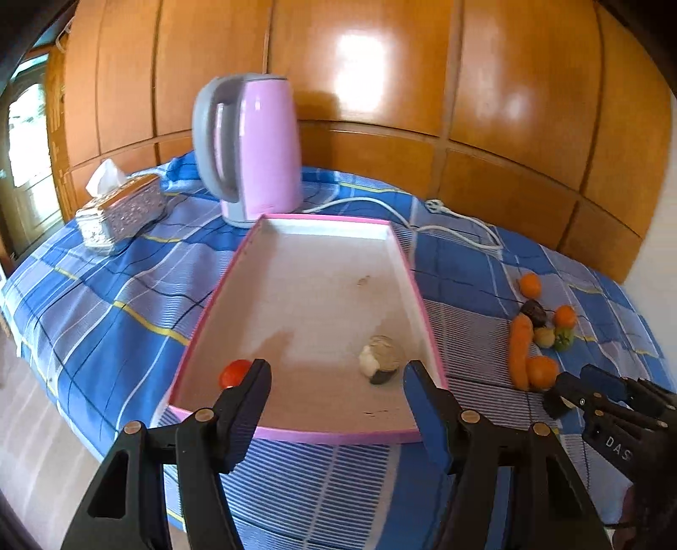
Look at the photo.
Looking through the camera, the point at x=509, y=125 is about 14.0 inches away.
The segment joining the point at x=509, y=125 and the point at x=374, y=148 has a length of 11.7 inches.
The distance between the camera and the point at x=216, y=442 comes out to 2.5 inches.
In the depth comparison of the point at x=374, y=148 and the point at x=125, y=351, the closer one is the point at x=125, y=351.
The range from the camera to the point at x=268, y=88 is 10.2 inches.
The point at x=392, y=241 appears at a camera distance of 12.6 inches.
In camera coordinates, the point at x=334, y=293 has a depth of 10.6 inches.
